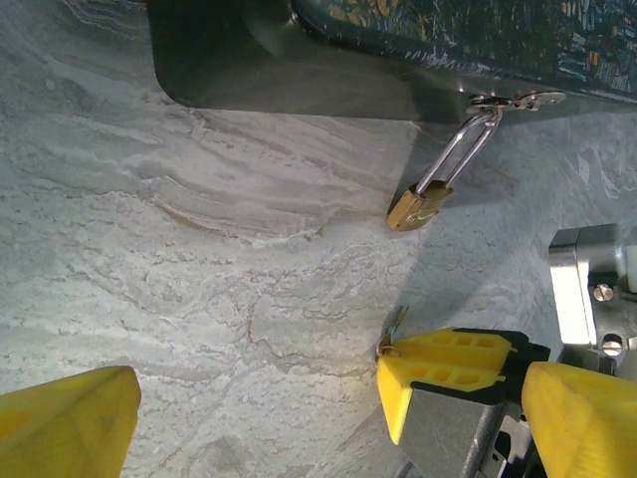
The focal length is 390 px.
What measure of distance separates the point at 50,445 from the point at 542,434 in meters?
0.098

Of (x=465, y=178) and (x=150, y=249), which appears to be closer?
(x=150, y=249)

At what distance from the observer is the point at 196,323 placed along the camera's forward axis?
154 millimetres

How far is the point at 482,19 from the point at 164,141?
0.110 meters

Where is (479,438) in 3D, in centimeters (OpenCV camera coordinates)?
(6.3, 8.0, 15.6)

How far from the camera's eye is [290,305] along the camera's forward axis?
0.180 m

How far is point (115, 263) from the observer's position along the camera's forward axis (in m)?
0.135

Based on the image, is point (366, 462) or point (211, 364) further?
point (366, 462)

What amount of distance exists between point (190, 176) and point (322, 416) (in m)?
0.134

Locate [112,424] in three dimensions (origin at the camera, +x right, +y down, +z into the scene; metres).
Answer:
(-0.046, 0.040, 0.084)

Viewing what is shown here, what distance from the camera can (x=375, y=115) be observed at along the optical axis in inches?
7.41

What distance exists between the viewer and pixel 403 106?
164 millimetres

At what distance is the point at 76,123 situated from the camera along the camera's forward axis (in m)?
0.124

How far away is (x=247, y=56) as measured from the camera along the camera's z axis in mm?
94

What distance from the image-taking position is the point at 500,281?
0.291 m

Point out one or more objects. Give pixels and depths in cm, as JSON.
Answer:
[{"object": "padlock", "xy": [418, 207], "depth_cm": 19.5}]

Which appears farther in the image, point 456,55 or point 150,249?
point 150,249

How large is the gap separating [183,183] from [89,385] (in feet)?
0.277
